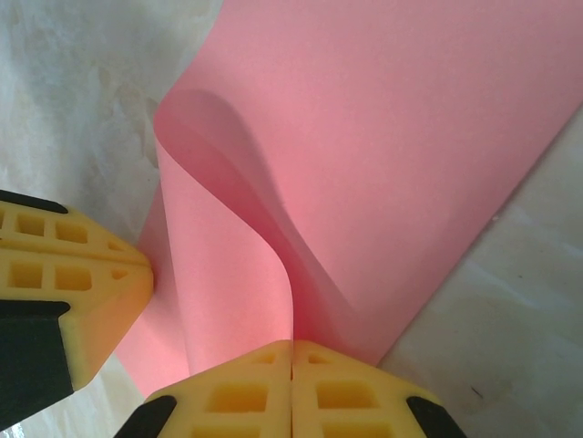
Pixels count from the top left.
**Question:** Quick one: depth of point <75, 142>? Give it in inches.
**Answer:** 6 inches from the camera.

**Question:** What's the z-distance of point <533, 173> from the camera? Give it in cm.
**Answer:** About 7 centimeters.

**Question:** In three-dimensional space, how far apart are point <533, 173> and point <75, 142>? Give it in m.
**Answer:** About 0.17 meters, straight-line.

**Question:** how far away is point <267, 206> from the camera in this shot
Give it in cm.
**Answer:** It's roughly 10 centimeters from the lens.

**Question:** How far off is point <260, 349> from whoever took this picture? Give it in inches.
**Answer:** It's 3 inches away.

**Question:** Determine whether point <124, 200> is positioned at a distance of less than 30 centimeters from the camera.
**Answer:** Yes

